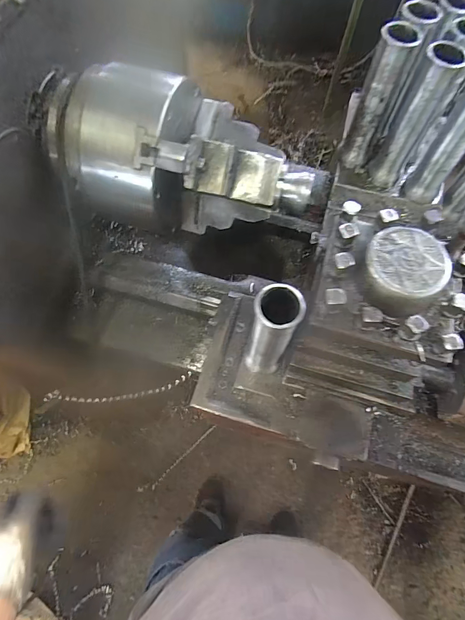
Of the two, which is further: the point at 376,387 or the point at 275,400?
the point at 275,400

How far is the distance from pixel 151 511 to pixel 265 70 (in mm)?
2264

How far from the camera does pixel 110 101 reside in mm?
426

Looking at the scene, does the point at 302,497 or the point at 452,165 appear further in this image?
the point at 302,497

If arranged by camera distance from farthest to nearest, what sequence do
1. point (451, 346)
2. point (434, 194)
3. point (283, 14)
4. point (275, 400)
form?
1. point (283, 14)
2. point (434, 194)
3. point (275, 400)
4. point (451, 346)

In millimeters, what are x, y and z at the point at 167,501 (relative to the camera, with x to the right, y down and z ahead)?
(-236, 702, 1231)

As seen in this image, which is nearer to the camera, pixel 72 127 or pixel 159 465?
pixel 72 127

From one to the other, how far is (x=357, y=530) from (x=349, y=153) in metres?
1.22

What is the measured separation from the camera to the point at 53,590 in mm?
1076

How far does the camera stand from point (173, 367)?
2.120 ft

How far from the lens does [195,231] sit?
0.56m

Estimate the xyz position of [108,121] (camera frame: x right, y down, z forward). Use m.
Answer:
(-0.147, -0.222, 0.425)

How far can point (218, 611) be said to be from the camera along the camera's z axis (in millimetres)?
269

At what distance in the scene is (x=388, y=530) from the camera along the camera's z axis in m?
1.16

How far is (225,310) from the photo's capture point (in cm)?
56.2

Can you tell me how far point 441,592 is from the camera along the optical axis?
1.10 metres

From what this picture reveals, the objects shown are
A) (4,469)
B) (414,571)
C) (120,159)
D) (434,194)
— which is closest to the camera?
(120,159)

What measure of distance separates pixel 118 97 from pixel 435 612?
63.79 inches

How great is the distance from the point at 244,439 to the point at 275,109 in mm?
1718

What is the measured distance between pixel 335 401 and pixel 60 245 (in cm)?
50.7

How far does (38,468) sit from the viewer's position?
1.24 meters

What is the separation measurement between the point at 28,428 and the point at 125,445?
35.4 cm

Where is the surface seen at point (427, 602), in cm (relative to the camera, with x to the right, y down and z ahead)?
(64.6, 97.1, 108.4)
